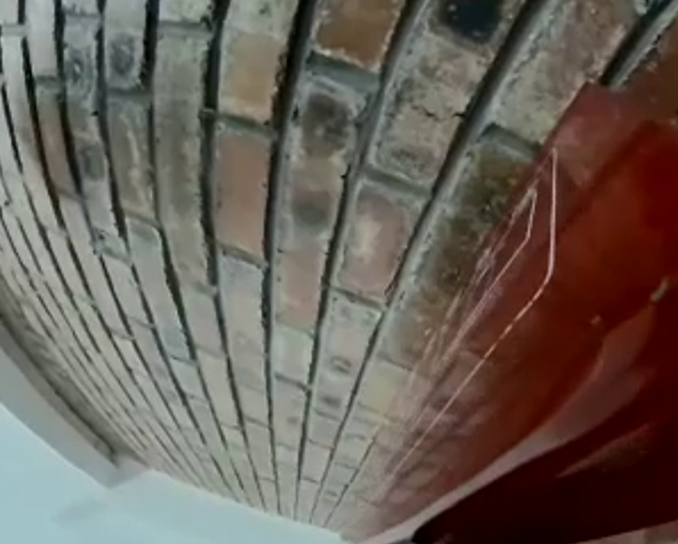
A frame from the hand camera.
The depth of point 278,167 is 27.9 centimeters.
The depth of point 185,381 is 57.6 centimeters.
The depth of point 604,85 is 15.9 centimeters.
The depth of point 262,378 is 48.2 centimeters.
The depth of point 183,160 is 30.7 centimeters.
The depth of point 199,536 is 112.5 centimeters.
